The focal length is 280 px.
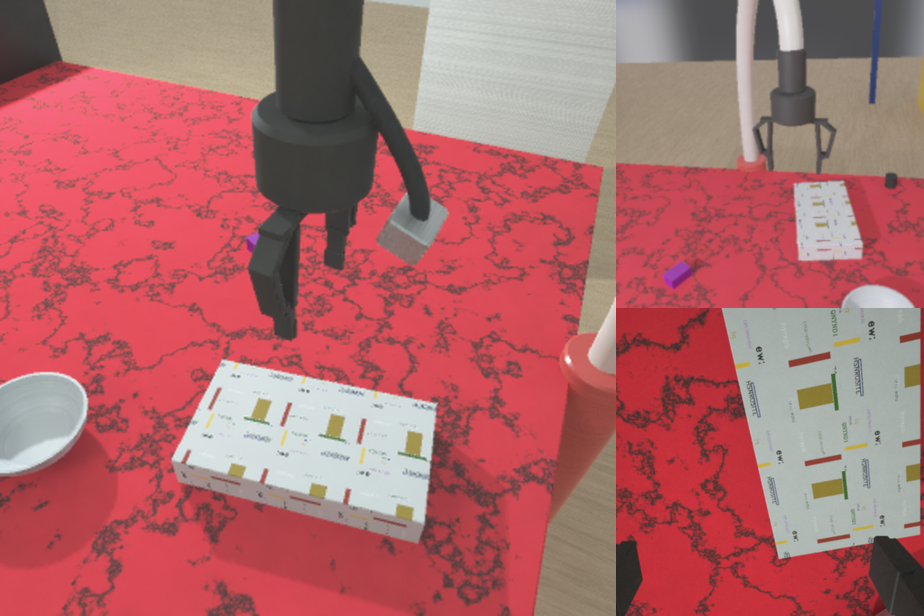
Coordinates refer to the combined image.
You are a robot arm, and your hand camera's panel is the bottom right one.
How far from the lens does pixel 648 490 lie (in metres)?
0.260

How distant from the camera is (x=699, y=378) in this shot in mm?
226

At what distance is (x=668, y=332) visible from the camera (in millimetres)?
212

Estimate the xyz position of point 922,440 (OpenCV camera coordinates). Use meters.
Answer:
(0.137, -0.019, 0.254)

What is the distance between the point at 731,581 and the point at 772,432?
0.620ft

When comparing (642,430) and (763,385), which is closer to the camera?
(763,385)

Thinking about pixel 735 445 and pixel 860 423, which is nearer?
pixel 860 423

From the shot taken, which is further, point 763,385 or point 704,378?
point 704,378

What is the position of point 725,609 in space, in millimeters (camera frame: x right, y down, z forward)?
(-52, 170, 319)

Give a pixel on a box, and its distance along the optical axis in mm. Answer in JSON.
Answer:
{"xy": [832, 420], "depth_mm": 203}

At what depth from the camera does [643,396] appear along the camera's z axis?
229 mm

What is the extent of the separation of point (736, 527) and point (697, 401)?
0.129m

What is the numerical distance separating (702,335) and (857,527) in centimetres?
20.0

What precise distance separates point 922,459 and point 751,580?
213 millimetres

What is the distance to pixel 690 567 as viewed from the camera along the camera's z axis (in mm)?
295

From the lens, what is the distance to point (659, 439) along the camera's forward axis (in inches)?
9.56

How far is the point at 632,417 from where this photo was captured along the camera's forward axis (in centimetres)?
23.5

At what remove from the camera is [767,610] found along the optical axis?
322 millimetres
